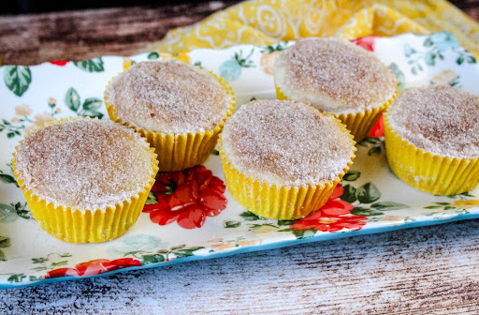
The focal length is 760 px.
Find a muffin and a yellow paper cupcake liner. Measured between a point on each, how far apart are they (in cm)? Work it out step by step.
Muffin: at (85, 178), depth ~ 37.4 cm
Yellow paper cupcake liner: at (85, 219), depth ~ 37.2 cm
Difference in the image plane ~ 2.0 cm
Depth difference = 37.4 - 37.2 = 0.2 cm
Straight-line distance = sqrt(difference in the image plane**2 + depth difference**2) = sqrt(2.0**2 + 0.2**2) = 2.0 cm
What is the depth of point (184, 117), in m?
0.422
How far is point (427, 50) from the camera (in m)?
0.526
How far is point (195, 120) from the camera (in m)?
0.423
